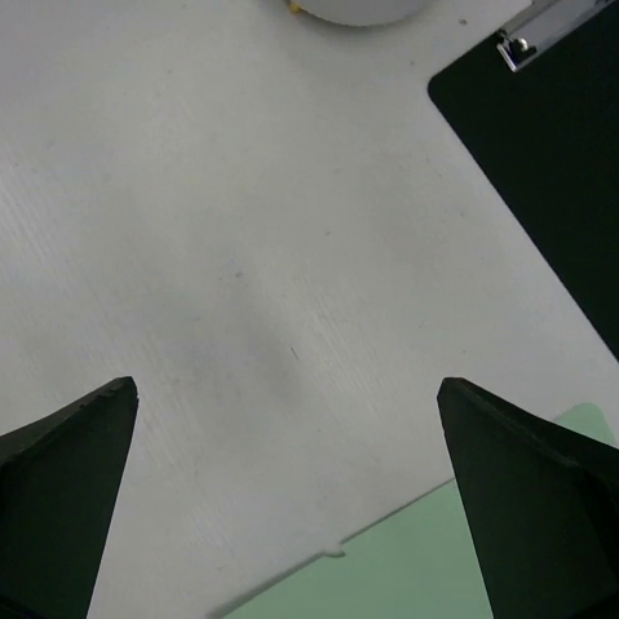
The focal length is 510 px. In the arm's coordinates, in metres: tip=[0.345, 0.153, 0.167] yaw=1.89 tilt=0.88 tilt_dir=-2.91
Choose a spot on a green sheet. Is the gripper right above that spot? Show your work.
Green sheet: at (411, 566)
Where the gripper would land: (260, 357)
Gap right in the picture ≈ 0.099 m
Gap up in the picture ≈ -0.141 m
Picture right, in the arm's axes = (cos(yaw), sin(yaw)) = (cos(1.89), sin(1.89)) = (-0.314, 0.949)
Picture up, in the arm's axes = (-sin(yaw), cos(yaw)) = (-0.949, -0.314)
Move = gap right * picture right + gap up * picture up = 0.099 * (-0.314, 0.949) + (-0.141) * (-0.949, -0.314) = (0.103, 0.138) m
Goal = tip + move = (0.345, 0.153) + (0.103, 0.138) = (0.448, 0.291) m
Length of the move = sqrt(0.103^2 + 0.138^2) = 0.172 m
Lined up (within 0.02 m)? 0.172 >= 0.02, so no
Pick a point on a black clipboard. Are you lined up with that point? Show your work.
Black clipboard: at (575, 115)
Where the gripper would land: (260, 357)
Gap right in the picture ≈ 0.220 m
Gap up in the picture ≈ 0.163 m
Picture right, in the arm's axes = (cos(yaw), sin(yaw)) = (cos(1.89), sin(1.89)) = (-0.314, 0.949)
Picture up, in the arm's axes = (-sin(yaw), cos(yaw)) = (-0.949, -0.314)
Move = gap right * picture right + gap up * picture up = 0.220 * (-0.314, 0.949) + 0.163 * (-0.949, -0.314) = (-0.224, 0.158) m
Goal = tip + move = (0.345, 0.153) + (-0.224, 0.158) = (0.121, 0.311) m
Length of the move = sqrt((-0.224)^2 + 0.158^2) = 0.274 m
Lined up (within 0.02 m)? 0.274 >= 0.02, so no
